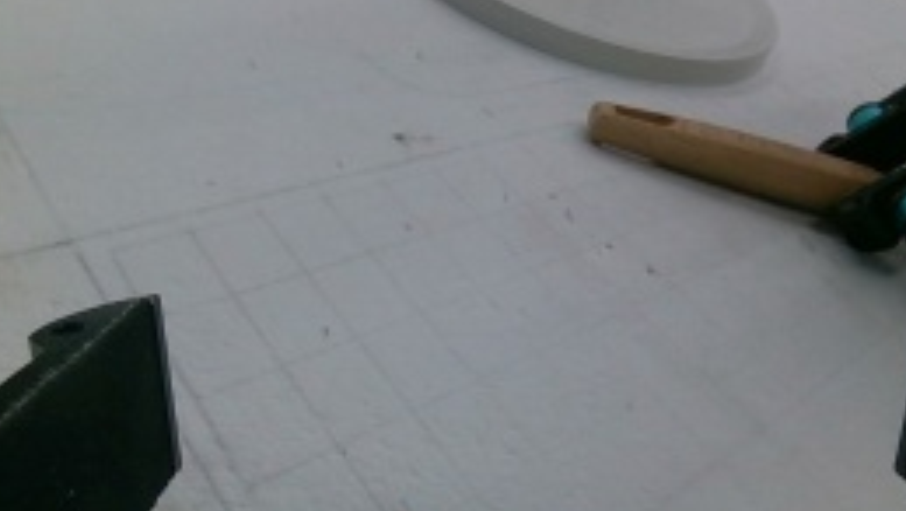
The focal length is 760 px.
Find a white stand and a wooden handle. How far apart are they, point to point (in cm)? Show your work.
White stand: pixel (624, 1), depth ≈ 35.4 cm
Wooden handle: pixel (767, 169), depth ≈ 27.0 cm
Offset across the image ≈ 9.8 cm
Depth offset = 35.4 - 27.0 = 8.4 cm
Distance = √(offset across the image² + depth offset²) = √(9.8² + 8.4²) = 12.9 cm
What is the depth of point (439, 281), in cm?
20.1
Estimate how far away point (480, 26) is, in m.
0.32
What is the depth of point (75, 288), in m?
0.17
